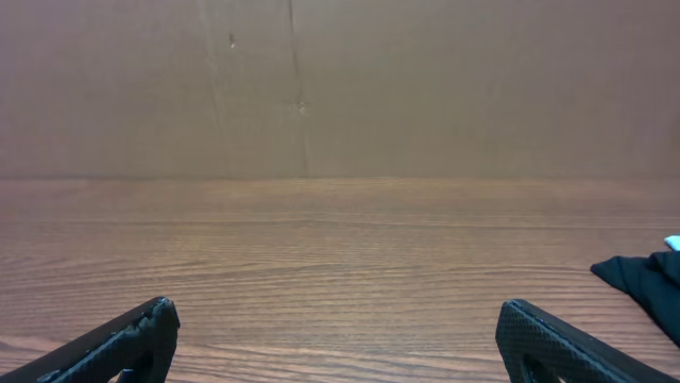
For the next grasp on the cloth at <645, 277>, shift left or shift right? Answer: Right
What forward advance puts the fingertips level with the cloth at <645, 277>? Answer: Roughly 0.202 meters
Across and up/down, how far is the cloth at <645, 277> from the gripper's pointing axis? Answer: 0.303 meters to the right / 0.147 meters down
